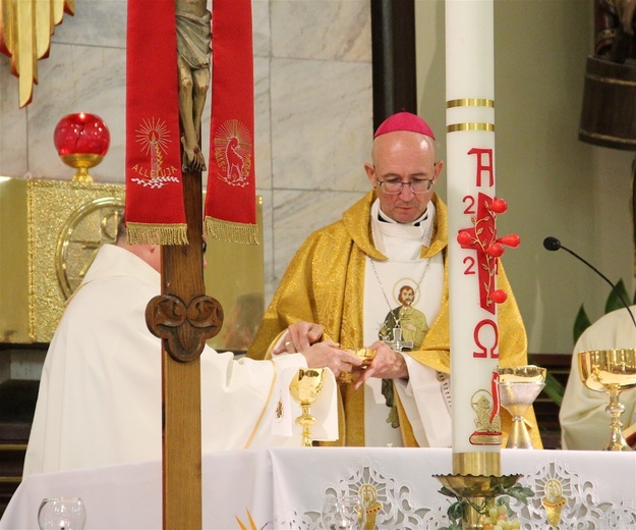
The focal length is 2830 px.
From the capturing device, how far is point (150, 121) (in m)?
6.39

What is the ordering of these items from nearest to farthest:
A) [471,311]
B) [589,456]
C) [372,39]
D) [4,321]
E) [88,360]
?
[471,311] → [589,456] → [88,360] → [4,321] → [372,39]

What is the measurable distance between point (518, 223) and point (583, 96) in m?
1.32

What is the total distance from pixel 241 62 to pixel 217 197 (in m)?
0.32

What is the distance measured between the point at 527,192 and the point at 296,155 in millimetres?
3042

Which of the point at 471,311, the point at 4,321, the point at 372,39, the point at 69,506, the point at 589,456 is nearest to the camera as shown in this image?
the point at 471,311

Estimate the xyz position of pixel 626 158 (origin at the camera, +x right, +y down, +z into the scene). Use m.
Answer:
(1.91, -0.66, 17.55)

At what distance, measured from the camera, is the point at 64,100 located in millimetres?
13469

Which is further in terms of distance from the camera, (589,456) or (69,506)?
(589,456)

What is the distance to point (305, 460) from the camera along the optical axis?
7.40 meters

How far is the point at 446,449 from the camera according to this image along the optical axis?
767 centimetres

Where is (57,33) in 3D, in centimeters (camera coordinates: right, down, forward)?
(-124, -110, 1350)

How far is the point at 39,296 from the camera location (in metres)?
12.6

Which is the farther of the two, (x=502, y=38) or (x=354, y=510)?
(x=502, y=38)

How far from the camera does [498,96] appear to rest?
56.3 feet

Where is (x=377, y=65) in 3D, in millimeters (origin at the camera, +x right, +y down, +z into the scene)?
(314, -1059, 15062)

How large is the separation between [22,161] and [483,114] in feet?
26.9

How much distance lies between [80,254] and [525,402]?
4313 millimetres

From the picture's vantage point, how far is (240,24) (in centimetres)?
665

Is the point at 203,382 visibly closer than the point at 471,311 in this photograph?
No

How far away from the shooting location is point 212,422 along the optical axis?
29.9 ft

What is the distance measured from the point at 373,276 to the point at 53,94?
2.96 meters

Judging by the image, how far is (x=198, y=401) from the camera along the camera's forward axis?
6.36 meters
